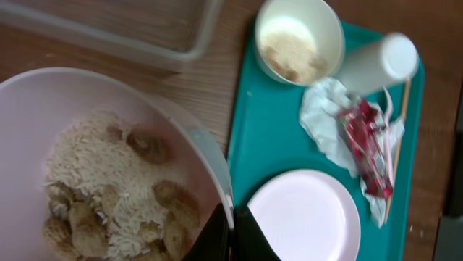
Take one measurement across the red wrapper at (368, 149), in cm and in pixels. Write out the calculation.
Physical size ≈ 12.6 cm
Endpoints: (356, 107), (382, 197)
Size in the image = √((382 - 356)² + (197 - 107)²) = 94 px
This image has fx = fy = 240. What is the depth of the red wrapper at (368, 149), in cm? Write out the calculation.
Distance from the camera = focal length · physical size / size in the image = 240 · 12.6 / 94 = 32.2 cm
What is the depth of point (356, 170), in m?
0.352
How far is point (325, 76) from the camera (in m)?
0.313
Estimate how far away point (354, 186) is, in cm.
36.4
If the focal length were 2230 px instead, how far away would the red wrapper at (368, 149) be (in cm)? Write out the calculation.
Distance from the camera = focal length · physical size / size in the image = 2230 · 12.6 / 94 = 298.9 cm
